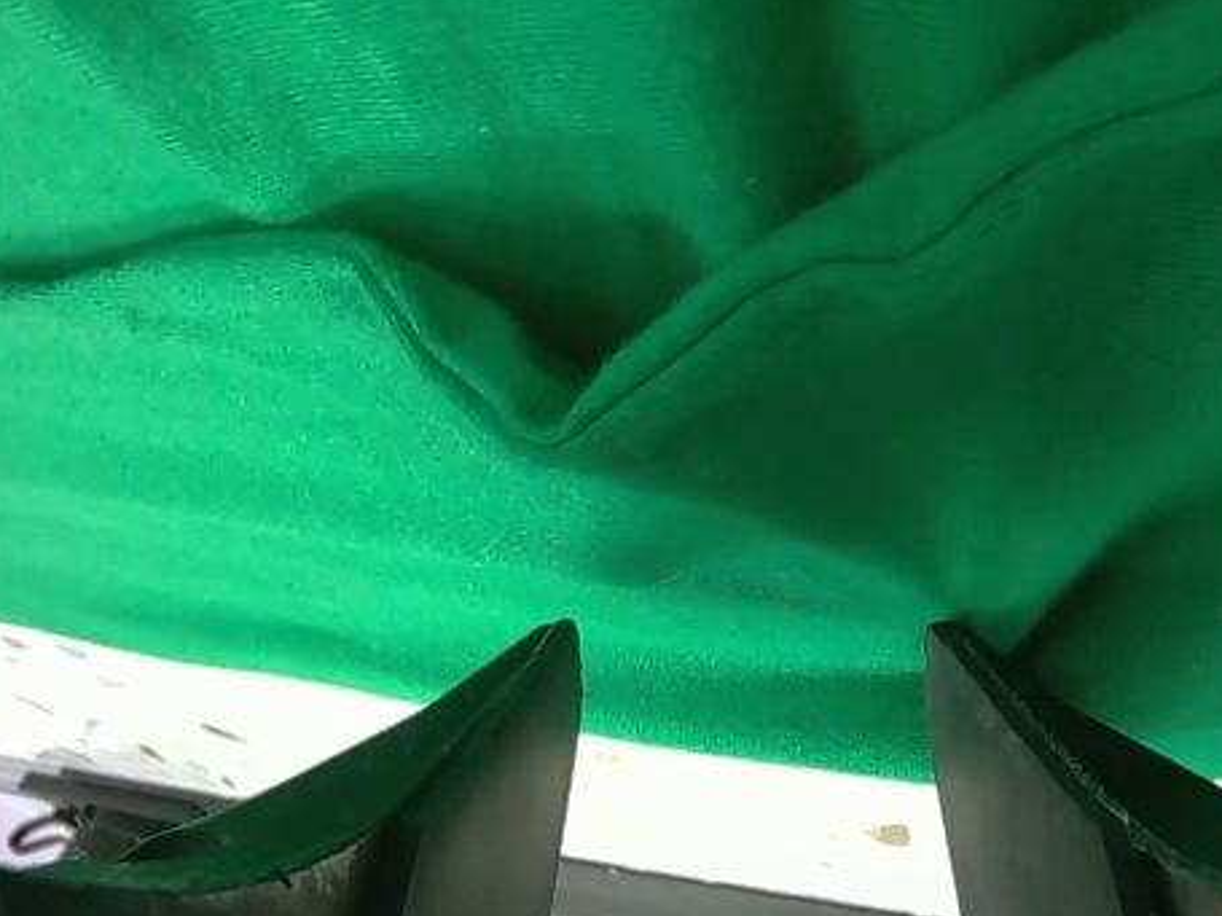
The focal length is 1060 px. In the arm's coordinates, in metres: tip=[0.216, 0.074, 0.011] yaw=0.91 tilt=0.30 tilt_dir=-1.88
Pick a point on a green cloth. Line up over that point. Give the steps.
Green cloth: at (756, 267)
Spot straight below the gripper: (765, 601)
Offset right in the image ≈ -0.001 m
Offset up in the image ≈ 0.064 m
Image right, in the arm's axes = (cos(yaw), sin(yaw)) = (cos(0.91), sin(0.91)) = (0.614, 0.790)
Image up, in the arm's axes = (-sin(yaw), cos(yaw)) = (-0.790, 0.614)
Move = offset right * image right + offset up * image up = -0.001 * (0.614, 0.790) + 0.064 * (-0.790, 0.614) = (-0.051, 0.039) m
New position = tip + move = (0.216, 0.074) + (-0.051, 0.039) = (0.165, 0.113) m
Length of the move = sqrt((-0.051)^2 + 0.039^2) = 0.064 m
Lined up already (within 0.02 m)? 0.064 >= 0.02, so no
